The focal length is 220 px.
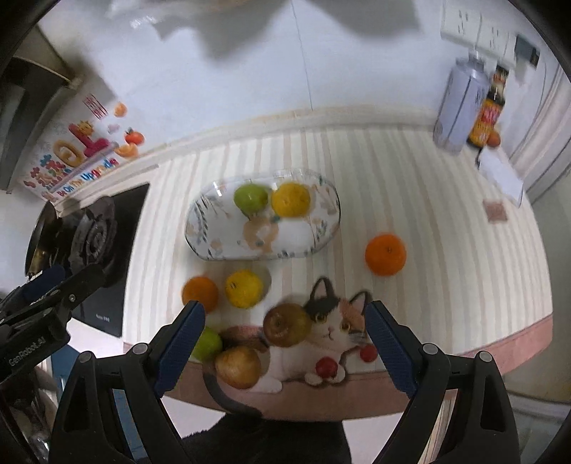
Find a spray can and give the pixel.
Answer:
(460, 107)

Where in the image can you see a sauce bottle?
(487, 111)

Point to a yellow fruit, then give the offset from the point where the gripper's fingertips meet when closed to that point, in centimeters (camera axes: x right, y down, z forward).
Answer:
(291,200), offset (1.0, -9.9, 19.2)

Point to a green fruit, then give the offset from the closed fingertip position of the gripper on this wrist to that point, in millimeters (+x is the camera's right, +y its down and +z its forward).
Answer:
(251, 198), offset (-54, -107, 215)

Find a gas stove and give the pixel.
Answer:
[93, 232]

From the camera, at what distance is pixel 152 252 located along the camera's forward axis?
417 millimetres

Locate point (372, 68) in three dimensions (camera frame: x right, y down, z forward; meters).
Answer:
(0.167, -0.328, 0.292)

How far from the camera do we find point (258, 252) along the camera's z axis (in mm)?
351

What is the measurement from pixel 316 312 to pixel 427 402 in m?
0.280

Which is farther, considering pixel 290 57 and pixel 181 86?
pixel 181 86

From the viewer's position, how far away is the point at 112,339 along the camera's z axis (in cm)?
36.1

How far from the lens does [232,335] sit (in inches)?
12.85

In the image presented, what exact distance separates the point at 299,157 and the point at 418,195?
0.247m

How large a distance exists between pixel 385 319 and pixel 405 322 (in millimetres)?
253

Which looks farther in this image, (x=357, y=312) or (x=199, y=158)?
(x=199, y=158)

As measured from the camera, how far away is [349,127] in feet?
1.411

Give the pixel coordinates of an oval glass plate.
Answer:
(214,243)

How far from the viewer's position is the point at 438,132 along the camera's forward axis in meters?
0.353

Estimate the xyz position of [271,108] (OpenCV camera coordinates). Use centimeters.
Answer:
(-2.7, -28.5, 40.5)

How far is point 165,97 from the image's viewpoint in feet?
1.118

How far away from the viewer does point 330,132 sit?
0.435 meters

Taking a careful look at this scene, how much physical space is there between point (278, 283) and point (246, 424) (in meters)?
0.248
